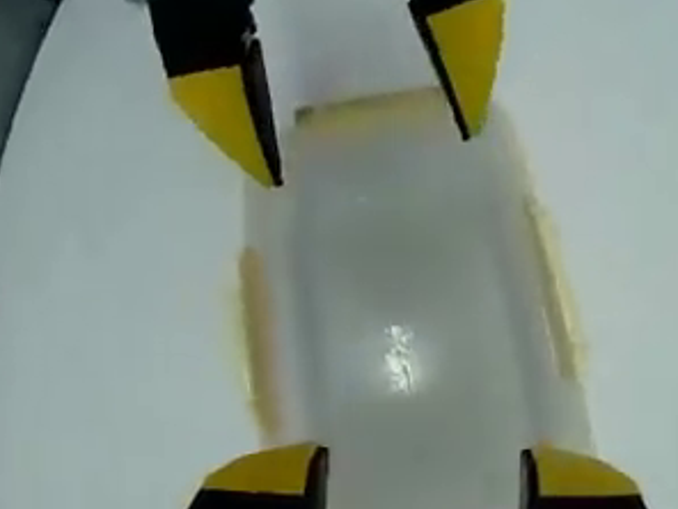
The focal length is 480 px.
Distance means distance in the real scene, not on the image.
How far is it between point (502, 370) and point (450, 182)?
0.10 meters

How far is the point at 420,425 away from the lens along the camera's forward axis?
0.21 meters

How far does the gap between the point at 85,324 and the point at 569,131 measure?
0.31 m

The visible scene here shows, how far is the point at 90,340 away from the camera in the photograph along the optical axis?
0.26 m

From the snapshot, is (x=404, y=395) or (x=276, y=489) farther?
(x=404, y=395)

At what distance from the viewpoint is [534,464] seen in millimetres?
98

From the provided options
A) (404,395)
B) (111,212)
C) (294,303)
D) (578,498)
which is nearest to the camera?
(578,498)

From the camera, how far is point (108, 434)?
240 mm

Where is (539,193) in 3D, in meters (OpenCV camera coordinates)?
(0.106, -0.032, 0.239)

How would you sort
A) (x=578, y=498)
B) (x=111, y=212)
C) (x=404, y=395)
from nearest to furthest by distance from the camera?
(x=578, y=498) → (x=404, y=395) → (x=111, y=212)

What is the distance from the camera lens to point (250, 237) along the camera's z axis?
26.1 cm

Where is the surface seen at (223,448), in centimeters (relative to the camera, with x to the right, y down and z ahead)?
(-6.1, 9.9, 22.8)

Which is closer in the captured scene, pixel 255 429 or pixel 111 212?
pixel 255 429

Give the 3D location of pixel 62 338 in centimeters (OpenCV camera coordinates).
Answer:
(-17.3, 5.4, 26.3)

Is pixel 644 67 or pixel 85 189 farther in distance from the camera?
pixel 85 189

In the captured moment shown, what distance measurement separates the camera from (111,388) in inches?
9.77

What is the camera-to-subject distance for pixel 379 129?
0.27m

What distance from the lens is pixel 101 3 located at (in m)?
0.36

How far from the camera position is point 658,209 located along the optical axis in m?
0.22

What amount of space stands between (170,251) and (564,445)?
0.761ft

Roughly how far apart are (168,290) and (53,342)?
0.305ft

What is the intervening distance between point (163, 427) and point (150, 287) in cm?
7.8

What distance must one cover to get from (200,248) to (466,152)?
15.7 centimetres
